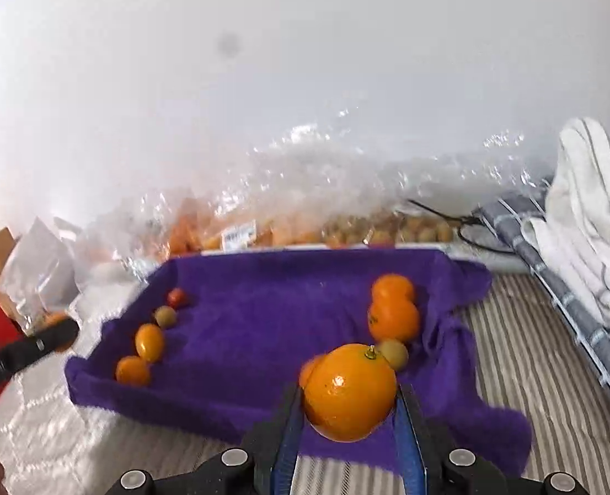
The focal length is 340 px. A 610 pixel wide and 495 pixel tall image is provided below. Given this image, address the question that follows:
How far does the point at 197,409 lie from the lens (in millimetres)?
204

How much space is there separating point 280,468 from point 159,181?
577 millimetres

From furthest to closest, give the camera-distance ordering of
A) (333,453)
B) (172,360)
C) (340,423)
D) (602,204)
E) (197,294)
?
(197,294), (172,360), (602,204), (333,453), (340,423)

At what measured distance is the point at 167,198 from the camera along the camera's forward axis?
0.506m

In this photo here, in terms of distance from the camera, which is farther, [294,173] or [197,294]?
[294,173]

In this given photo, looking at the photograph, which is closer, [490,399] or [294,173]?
[490,399]

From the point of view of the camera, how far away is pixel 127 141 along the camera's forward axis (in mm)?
535

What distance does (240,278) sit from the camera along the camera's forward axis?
1.269 ft

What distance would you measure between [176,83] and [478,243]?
48.5 cm

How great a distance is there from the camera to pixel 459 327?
0.216 meters

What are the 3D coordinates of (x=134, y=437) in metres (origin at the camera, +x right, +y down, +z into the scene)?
(-0.150, 0.150, 0.228)

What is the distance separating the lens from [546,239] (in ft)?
0.817

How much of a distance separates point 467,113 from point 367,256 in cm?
24.9

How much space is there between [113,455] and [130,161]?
0.497 meters

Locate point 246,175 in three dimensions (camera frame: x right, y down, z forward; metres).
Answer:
(-0.083, -0.104, 0.476)

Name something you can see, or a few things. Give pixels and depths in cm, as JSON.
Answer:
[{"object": "stem", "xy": [372, 353], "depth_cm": 10.8}]

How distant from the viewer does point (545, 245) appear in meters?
0.247

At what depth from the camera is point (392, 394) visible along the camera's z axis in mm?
101
